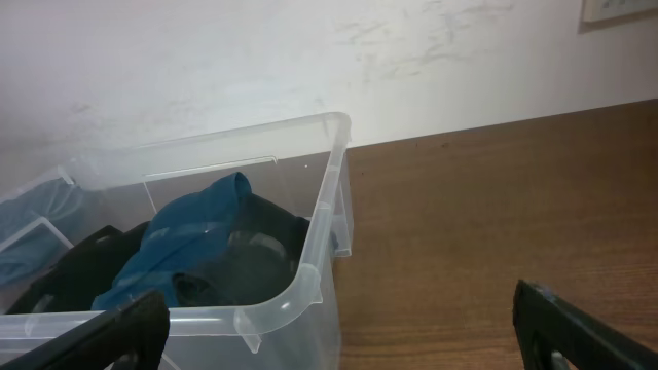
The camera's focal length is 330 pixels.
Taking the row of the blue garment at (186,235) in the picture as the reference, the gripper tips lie below it.
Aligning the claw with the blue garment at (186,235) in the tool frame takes 14.2 centimetres to the left and 11.6 centimetres down.
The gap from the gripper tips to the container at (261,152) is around 33.1 centimetres.
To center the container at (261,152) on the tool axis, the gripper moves 8.1 centimetres to the left and 6.4 centimetres down.
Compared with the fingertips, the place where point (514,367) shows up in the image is lower.
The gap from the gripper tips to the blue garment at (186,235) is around 27.8 centimetres.
